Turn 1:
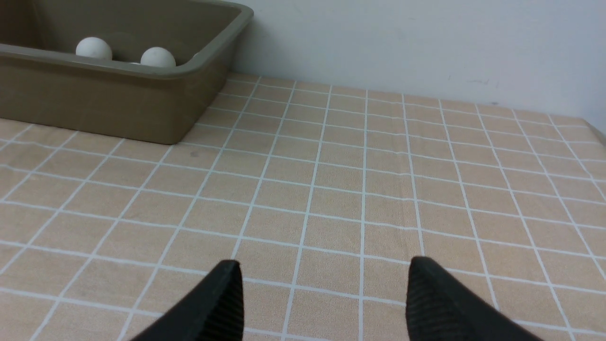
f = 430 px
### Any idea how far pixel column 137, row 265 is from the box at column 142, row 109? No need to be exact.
6 inches

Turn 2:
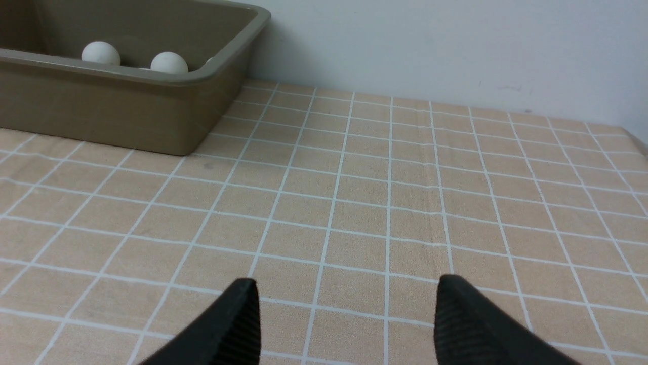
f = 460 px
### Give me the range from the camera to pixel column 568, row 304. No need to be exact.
13 inches

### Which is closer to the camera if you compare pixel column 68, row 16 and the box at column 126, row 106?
the box at column 126, row 106

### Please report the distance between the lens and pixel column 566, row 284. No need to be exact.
14 inches

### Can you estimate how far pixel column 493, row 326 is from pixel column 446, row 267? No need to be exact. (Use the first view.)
10 inches

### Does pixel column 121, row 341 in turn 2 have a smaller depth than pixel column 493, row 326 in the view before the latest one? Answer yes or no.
no

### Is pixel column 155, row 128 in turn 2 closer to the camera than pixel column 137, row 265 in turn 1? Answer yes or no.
no

